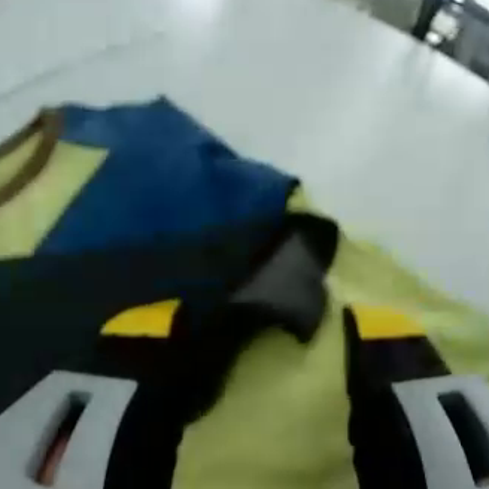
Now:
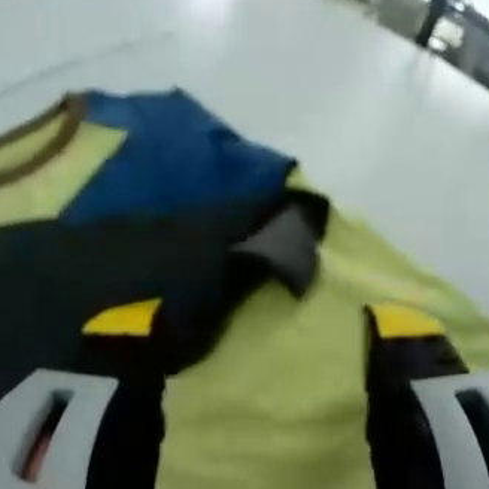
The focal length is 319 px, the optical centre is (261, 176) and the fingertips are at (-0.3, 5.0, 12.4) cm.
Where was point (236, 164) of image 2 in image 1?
[231, 182]
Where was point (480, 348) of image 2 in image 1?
out of view
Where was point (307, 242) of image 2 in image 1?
[314, 274]
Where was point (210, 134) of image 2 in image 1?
[200, 148]
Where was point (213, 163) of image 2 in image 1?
[205, 180]
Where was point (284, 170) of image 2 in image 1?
[285, 190]
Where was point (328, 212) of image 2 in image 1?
[337, 239]
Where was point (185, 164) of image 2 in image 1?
[172, 185]
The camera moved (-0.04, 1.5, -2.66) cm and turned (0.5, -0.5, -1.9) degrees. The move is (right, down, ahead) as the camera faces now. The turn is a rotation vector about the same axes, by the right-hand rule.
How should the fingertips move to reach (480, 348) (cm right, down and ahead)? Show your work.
Match in image 1: out of view, so can't triangulate
Estimated depth ~ 16.6 cm
Right of the camera ~ 16.1 cm
Down from the camera ~ 12.6 cm
From the fingertips = (right, down, depth) - fingertips = (16.1, 12.6, 16.6) - (-0.3, 5.0, 12.4) = (16.4, 7.6, 4.2) cm
Would the fingertips close on that exact spot? no
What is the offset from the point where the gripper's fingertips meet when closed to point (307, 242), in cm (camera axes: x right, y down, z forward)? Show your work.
Match in image 1: (314, 274)
Lens distortion: too large to triangulate
Estimated depth ~ 19.2 cm
Right of the camera ~ 2.9 cm
Down from the camera ~ 4.1 cm
From the fingertips = (right, down, depth) - fingertips = (2.9, 4.1, 19.2) - (-0.3, 5.0, 12.4) = (3.2, -0.9, 6.8) cm
Would the fingertips close on that exact spot? no
